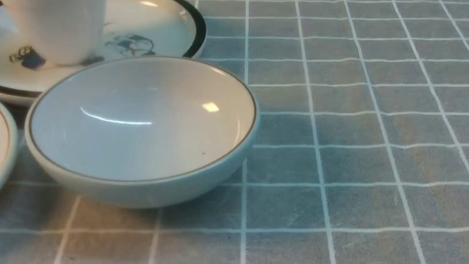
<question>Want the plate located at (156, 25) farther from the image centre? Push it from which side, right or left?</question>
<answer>right</answer>
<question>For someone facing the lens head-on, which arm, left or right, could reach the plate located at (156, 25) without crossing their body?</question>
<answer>right</answer>
